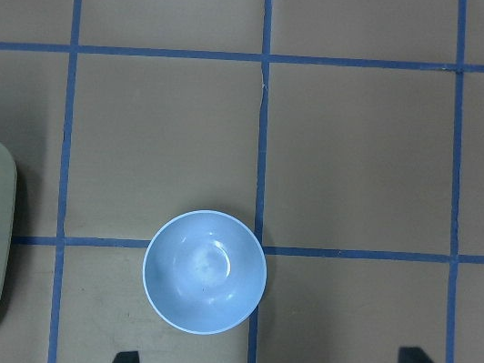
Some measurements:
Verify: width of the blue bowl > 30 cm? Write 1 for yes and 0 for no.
0

